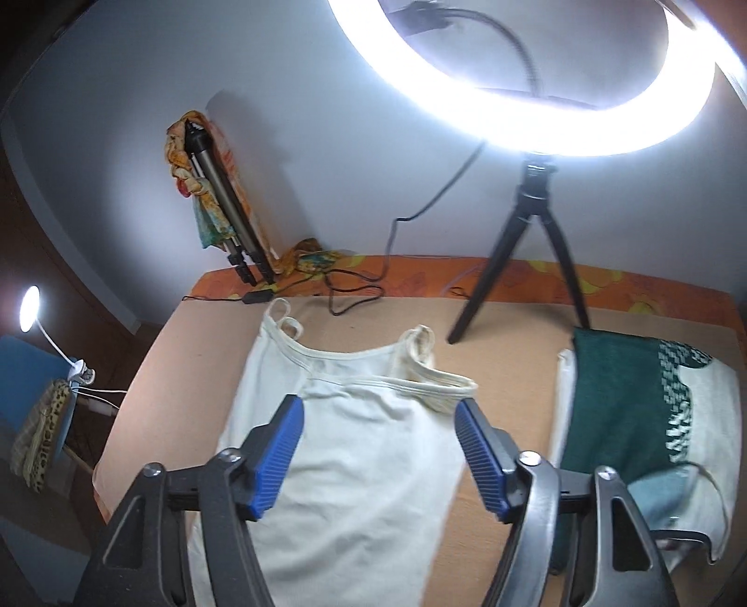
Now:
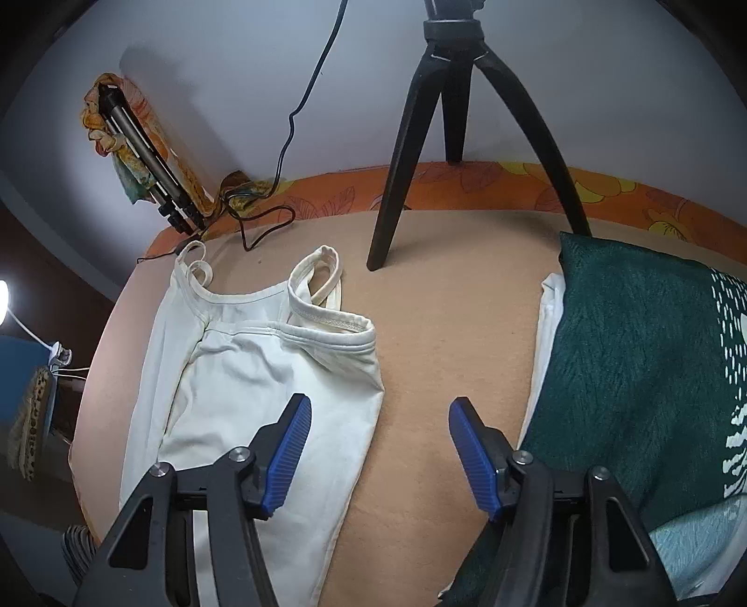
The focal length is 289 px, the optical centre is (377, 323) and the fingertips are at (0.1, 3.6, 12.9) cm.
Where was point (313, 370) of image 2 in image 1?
[425, 411]
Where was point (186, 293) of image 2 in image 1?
[281, 345]
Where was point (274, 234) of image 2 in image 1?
[362, 305]
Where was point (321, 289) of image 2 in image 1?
[421, 356]
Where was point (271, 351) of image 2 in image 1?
[389, 398]
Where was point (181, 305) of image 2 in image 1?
[276, 354]
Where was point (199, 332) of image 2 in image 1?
[304, 380]
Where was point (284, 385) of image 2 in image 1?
[403, 422]
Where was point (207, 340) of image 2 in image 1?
[315, 387]
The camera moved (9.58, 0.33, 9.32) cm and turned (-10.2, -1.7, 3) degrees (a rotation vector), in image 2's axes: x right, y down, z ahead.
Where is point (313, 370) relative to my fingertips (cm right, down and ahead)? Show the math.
Same point in image 1: (425, 411)
Lens distortion: small
Without the rotation = (425, 411) rotated by (10.2, 1.7, -3) degrees = (435, 355)
Parallax in x = 435 - 313 = 122 px
Pixels from centre = 435 - 377 = 58 px
Depth = (focal length × move right - pixels from centre × move ahead) / parallax = (289 × 9.58 - 58 × 9.32) / 122 = (2768.62 - 540.56) / 122 = 2228.06 / 122 = 18.3 cm
Right of the camera ≈ -4.2 cm
Down from the camera ≈ 3.1 cm
From the fingertips = (right, down, depth) - fingertips = (-4.2, 3.1, 18.3) - (0.1, 3.6, 12.9) = (-4.3, -0.5, 5.4) cm
If I closed now, would that point be between the fingertips? no
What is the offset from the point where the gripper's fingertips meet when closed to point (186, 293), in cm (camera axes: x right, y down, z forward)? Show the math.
Same point in image 1: (281, 345)
Lens distortion: too large to triangulate
Depth ≈ 26.5 cm
Right of the camera ≈ -20.9 cm
Down from the camera ≈ -3.2 cm
From the fingertips = (right, down, depth) - fingertips = (-20.9, -3.2, 26.5) - (0.1, 3.6, 12.9) = (-21.0, -6.8, 13.6) cm
If I closed now, would that point be between the fingertips? no
